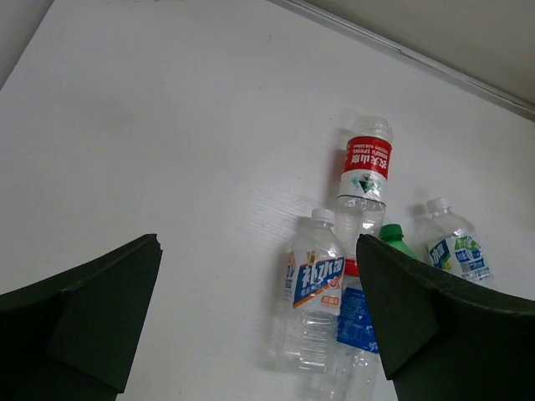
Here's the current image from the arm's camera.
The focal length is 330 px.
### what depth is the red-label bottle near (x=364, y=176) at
Roughly 440 mm.

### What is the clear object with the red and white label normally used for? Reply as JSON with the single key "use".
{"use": "holding a drink"}

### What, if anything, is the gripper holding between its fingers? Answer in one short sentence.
The gripper's fingers are open and it isn't holding anything.

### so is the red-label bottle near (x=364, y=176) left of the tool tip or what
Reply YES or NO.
NO.

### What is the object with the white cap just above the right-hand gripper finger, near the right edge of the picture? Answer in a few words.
a clear plastic bottle

